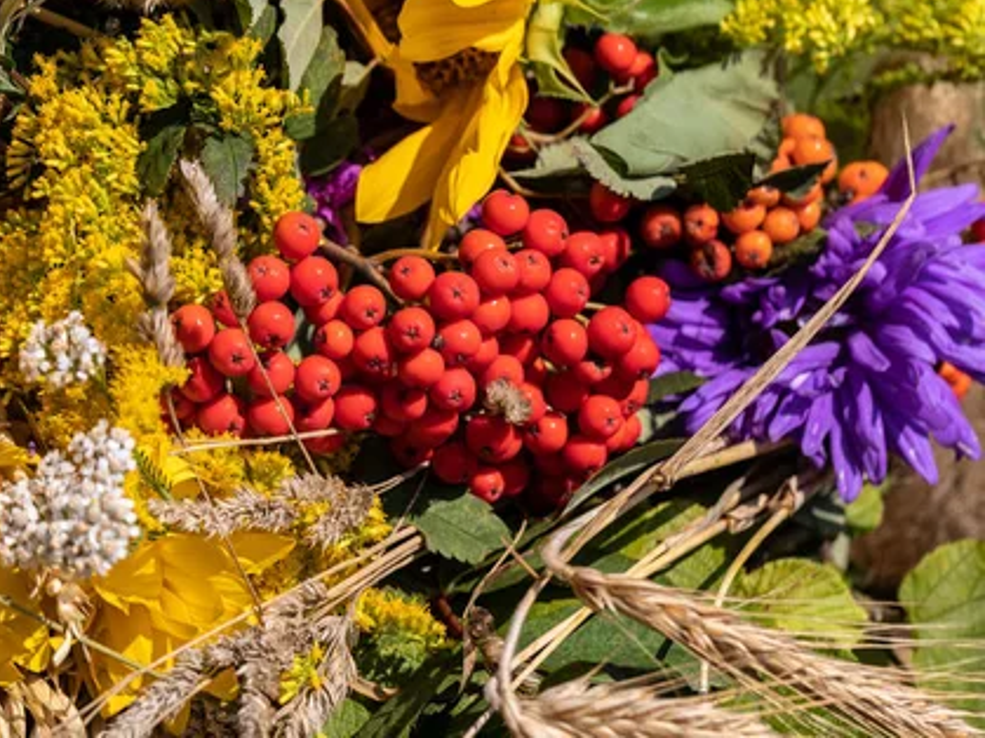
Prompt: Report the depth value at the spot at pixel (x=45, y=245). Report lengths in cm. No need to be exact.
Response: Approx. 45 centimeters

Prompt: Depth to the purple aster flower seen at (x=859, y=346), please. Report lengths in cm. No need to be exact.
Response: Approx. 48 centimeters

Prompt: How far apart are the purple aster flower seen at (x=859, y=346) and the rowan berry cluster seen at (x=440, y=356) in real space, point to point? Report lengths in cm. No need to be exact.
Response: Approx. 11 centimeters

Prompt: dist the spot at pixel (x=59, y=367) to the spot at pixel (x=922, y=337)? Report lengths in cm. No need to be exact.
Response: Approx. 21 centimeters

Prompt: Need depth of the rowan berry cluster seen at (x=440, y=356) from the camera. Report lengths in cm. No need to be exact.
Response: Approx. 45 centimeters

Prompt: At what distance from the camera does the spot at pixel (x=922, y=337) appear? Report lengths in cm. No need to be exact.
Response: Approx. 47 centimeters

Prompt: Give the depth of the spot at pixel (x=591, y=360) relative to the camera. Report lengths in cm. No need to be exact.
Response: Approx. 46 centimeters

